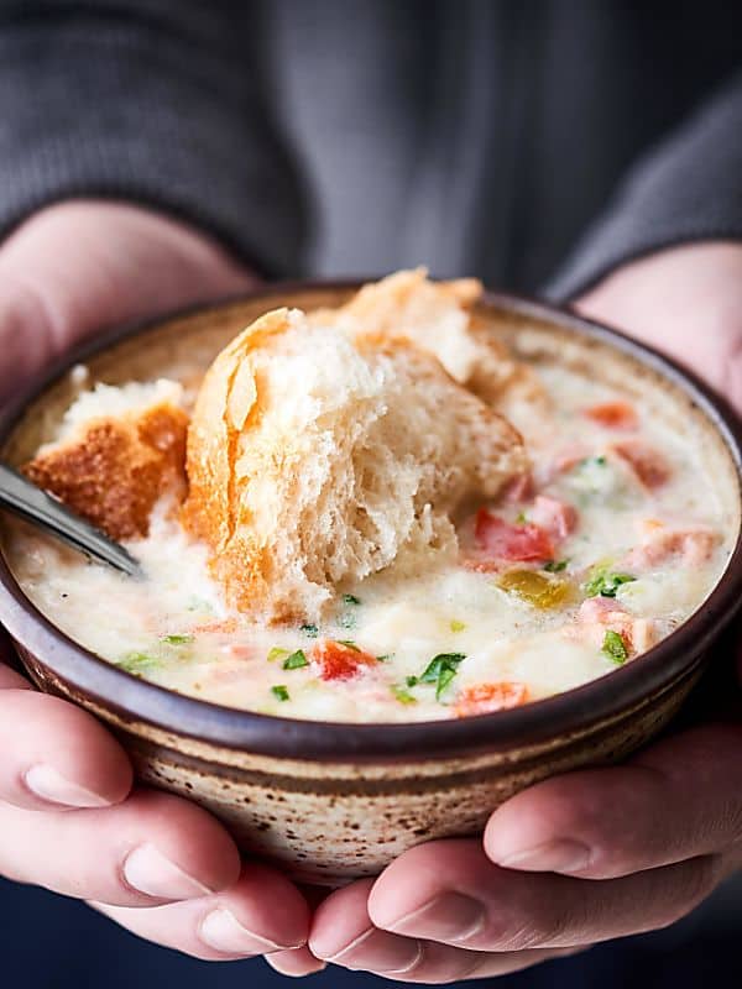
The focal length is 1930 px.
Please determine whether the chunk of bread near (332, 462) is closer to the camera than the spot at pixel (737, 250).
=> yes
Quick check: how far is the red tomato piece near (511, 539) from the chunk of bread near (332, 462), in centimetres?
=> 3.6 cm
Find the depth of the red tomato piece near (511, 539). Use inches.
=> 13.7 in
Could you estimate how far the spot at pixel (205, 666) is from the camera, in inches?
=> 12.3 in
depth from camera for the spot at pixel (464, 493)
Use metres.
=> 0.361 m
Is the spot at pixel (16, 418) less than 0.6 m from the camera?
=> yes
